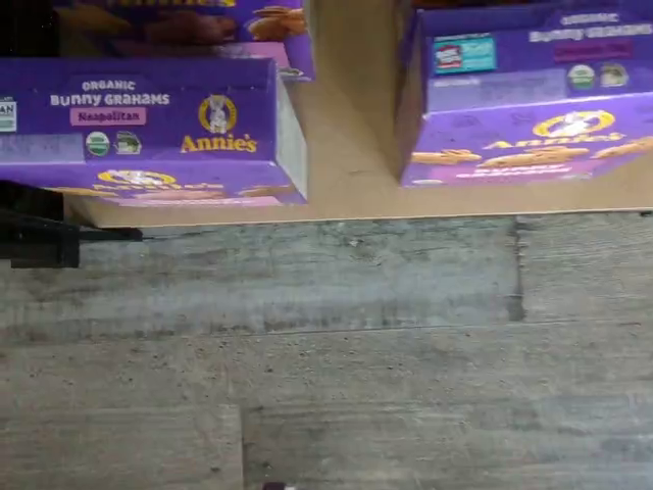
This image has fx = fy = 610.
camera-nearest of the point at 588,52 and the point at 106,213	point at 588,52
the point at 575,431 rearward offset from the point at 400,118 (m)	0.102
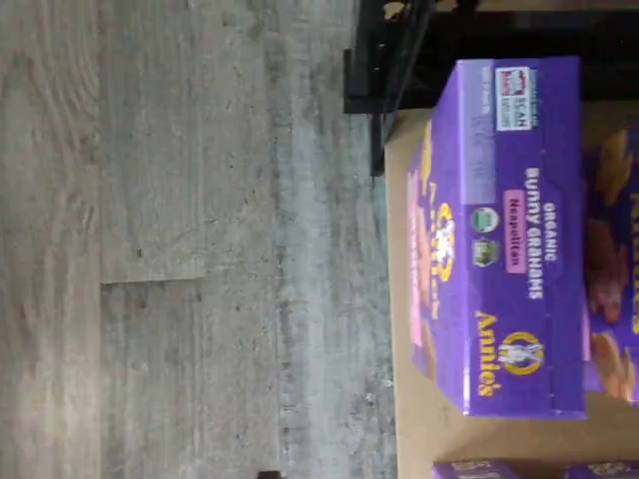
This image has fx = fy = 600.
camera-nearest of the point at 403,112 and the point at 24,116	point at 403,112
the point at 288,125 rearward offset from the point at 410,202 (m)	0.128
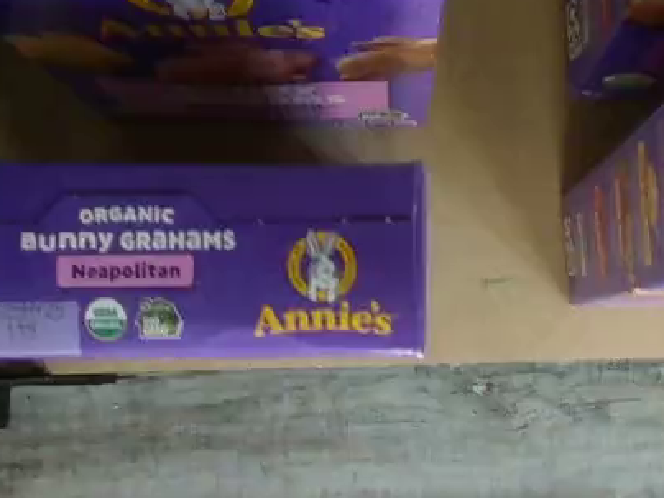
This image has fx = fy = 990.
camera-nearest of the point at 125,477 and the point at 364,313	point at 364,313
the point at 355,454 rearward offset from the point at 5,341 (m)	0.259
